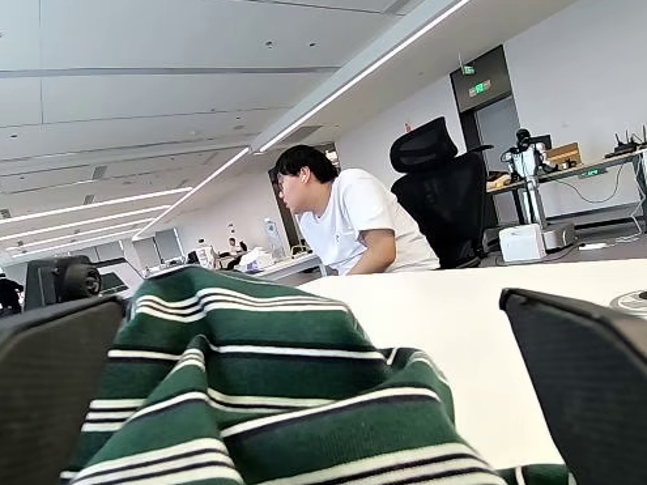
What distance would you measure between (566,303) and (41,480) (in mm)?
91

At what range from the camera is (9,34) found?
88.03 inches

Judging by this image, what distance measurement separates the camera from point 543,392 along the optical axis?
75 mm

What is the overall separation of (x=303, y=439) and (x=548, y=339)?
0.215 ft

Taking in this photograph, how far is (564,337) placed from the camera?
0.07 metres

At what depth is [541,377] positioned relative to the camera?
0.08m

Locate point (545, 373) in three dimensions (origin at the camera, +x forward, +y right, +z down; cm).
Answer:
(7.4, 4.2, 2.5)

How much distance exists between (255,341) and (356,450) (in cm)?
5.1

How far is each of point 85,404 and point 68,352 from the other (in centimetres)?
1.2

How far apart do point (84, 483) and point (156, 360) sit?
4.5cm

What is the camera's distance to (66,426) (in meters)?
0.07

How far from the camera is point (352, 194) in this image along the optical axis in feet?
3.70

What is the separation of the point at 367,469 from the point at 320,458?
1.2 cm

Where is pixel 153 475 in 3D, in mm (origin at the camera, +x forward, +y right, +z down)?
(92, -40, 54)

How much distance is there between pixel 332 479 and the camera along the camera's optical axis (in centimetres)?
9.8

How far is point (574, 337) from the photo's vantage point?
0.07 metres

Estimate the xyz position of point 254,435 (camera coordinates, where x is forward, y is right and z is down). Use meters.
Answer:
(0.106, -0.019, 0.052)

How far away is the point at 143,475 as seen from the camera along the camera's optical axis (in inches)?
3.62
